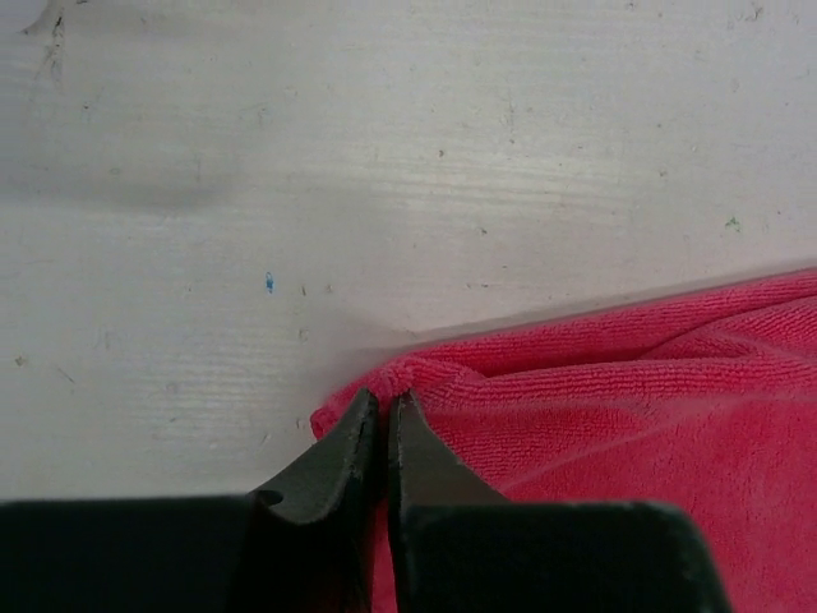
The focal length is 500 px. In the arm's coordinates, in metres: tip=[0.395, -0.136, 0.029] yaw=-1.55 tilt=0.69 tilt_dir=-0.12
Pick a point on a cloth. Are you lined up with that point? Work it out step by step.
Cloth: at (679, 401)
Where the gripper would land if lowered straight down: (387, 383)
Error right in the image ≈ 0.097 m
Error up in the image ≈ -0.008 m
Image right, in the arm's axes = (cos(yaw), sin(yaw)) = (cos(-1.55), sin(-1.55)) = (0.021, -1.000)
Image up, in the arm's axes = (-sin(yaw), cos(yaw)) = (1.000, 0.021)
Move = error right × image right + error up × image up = 0.097 × (0.021, -1.000) + (-0.008) × (1.000, 0.021) = (-0.006, -0.097) m
New position = tip + move = (0.395, -0.136) + (-0.006, -0.097) = (0.389, -0.233) m
Distance to move = √((-0.006)² + (-0.097)²) = 0.097 m
Lined up (within 0.02 m)? 0.097 ≥ 0.02, so no
